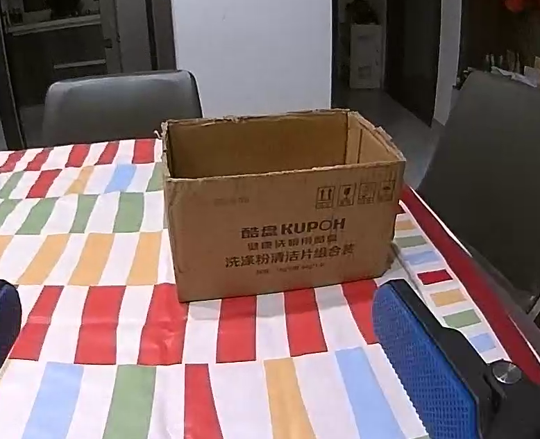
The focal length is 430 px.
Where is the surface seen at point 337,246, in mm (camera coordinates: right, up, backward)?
(71, -29, -441)

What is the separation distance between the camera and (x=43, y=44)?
300.3cm

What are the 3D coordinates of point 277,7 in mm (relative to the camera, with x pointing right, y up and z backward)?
(47, 765, -1427)

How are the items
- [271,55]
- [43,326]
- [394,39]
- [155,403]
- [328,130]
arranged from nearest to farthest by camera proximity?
[155,403], [43,326], [328,130], [271,55], [394,39]

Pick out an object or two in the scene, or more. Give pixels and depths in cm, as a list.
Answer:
- table [97,244]: 52.8 cm
- open brown cardboard box [282,208]: 39.9 cm
- colourful checked cloth [133,383]: 35.3 cm

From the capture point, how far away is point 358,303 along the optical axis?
0.453 m

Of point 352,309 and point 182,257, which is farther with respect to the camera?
point 352,309

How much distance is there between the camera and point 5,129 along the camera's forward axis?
1581mm

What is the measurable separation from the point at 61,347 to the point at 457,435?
1.300 ft

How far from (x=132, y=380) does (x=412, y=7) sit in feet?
11.189

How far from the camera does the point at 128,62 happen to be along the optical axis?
5.381 ft

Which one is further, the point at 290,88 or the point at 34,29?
the point at 34,29

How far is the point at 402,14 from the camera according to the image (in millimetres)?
3181

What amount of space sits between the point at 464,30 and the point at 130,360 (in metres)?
2.700

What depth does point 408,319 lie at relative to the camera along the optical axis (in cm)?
10.3

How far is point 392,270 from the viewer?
0.497 meters

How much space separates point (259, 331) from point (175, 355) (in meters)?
0.086

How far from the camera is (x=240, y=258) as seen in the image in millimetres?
424
